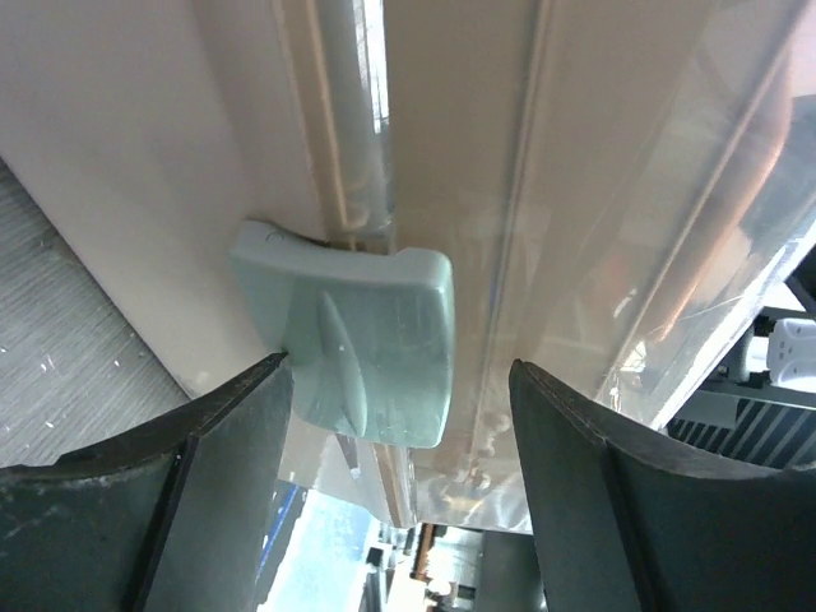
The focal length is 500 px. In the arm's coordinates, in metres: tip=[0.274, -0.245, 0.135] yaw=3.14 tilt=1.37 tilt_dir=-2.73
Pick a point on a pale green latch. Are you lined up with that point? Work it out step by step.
Pale green latch: pixel (365, 337)
Going straight down, the gripper lands at: (58, 318)
Error right in the image ≈ -0.018 m (measured in the arm's xy plane; from this camera angle, the point appears right of the landing spot)
Error up in the image ≈ 0.019 m (measured in the arm's xy plane; from this camera angle, the point appears below the landing spot)
Image right, in the arm's axes = (cos(yaw), sin(yaw)) = (cos(3.14), sin(3.14)) = (-1.000, 0.002)
Image up, in the arm's axes = (-sin(yaw), cos(yaw)) = (-0.002, -1.000)
Move = error right × image right + error up × image up = -0.018 × (-1.000, 0.002) + 0.019 × (-0.002, -1.000) = (0.018, -0.019) m
Goal = tip + move = (0.274, -0.245) + (0.018, -0.019) = (0.292, -0.264) m
Length of the move = √(0.018² + (-0.019)²) = 0.026 m
Lined up (within 0.02 m)? 0.026 ≥ 0.02, so no
